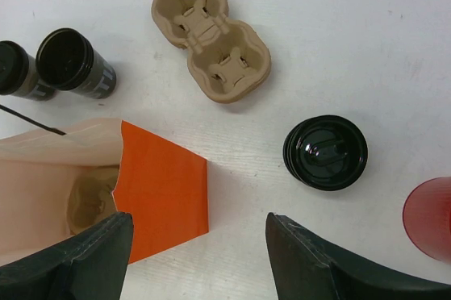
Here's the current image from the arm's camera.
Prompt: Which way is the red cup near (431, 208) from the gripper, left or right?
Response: That's right.

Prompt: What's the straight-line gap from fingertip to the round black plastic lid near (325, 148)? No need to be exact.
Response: Roughly 29 cm.

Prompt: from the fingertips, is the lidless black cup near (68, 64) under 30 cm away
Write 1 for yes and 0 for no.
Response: 0

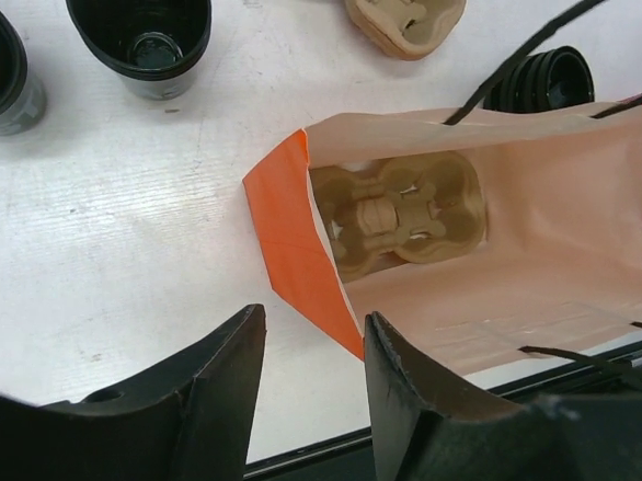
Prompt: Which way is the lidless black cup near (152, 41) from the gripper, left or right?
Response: That's left.

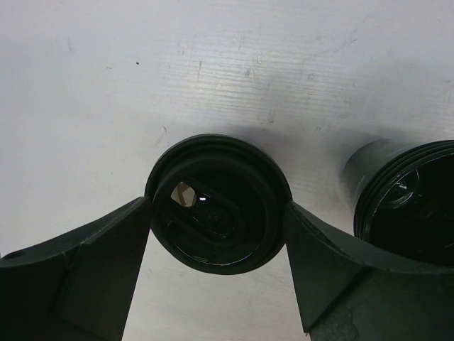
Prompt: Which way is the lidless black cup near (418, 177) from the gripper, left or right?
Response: That's right.

